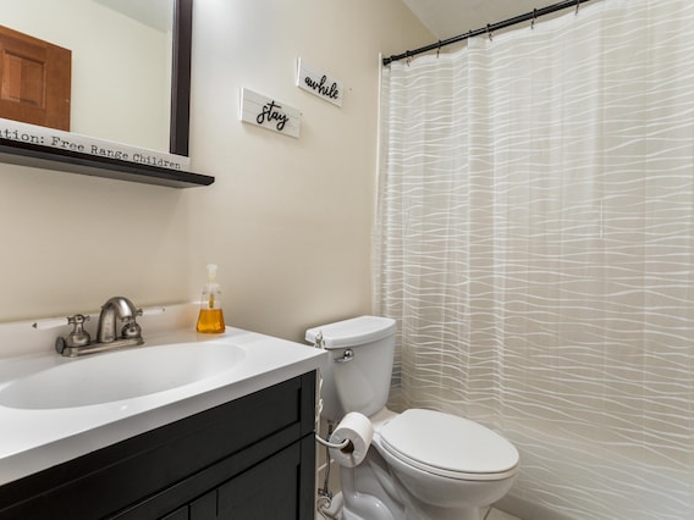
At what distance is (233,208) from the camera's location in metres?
1.21

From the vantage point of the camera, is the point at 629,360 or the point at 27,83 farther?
the point at 629,360

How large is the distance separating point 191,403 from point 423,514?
0.99m

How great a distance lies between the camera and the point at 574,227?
4.40 ft

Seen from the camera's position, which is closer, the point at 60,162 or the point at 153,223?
the point at 60,162

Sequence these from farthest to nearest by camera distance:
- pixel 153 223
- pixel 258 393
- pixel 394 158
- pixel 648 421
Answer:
pixel 394 158
pixel 648 421
pixel 153 223
pixel 258 393

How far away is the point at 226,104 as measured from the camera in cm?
117

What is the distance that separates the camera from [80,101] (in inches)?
35.0

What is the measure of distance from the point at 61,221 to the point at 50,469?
2.03ft

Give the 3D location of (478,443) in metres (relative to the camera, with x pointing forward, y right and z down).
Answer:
(1.19, 0.44, 0.62)

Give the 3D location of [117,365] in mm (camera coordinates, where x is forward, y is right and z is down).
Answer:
(842, -520, 241)

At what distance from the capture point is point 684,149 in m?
1.15

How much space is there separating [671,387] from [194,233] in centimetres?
166

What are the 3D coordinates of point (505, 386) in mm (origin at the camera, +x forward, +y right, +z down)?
(1465, 659, 526)

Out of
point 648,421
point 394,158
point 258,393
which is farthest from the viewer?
point 394,158

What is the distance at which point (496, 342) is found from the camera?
58.5 inches

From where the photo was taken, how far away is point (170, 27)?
1.04 m

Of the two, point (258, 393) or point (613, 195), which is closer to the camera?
point (258, 393)

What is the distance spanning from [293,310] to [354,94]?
1034mm

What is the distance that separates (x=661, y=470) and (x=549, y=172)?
44.7 inches

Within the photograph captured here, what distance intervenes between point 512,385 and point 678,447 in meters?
0.54

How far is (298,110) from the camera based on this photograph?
4.59 feet

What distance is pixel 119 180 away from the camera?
38.3 inches
